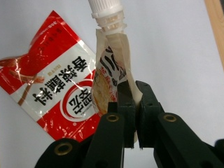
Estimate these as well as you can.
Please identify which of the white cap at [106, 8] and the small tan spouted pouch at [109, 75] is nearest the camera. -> the white cap
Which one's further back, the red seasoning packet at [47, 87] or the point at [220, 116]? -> the point at [220, 116]
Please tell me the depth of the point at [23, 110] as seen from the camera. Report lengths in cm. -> 25.6 cm
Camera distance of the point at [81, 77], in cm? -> 28.6 cm
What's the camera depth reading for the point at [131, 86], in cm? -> 8.7 cm
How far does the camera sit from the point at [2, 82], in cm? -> 24.1 cm
